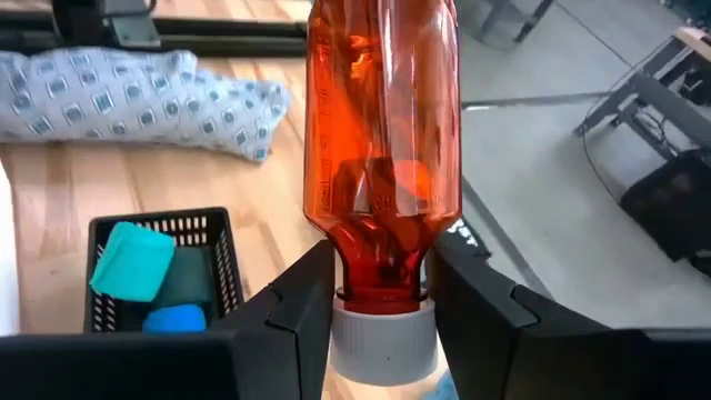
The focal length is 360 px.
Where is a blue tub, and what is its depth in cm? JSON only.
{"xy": [173, 318], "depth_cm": 28.7}
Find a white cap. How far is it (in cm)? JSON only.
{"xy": [381, 340], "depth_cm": 8.9}
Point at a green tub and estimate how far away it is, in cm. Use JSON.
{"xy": [131, 259], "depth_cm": 27.1}
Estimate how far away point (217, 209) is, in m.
0.348
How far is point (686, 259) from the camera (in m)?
2.285
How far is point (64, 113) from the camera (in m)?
0.348
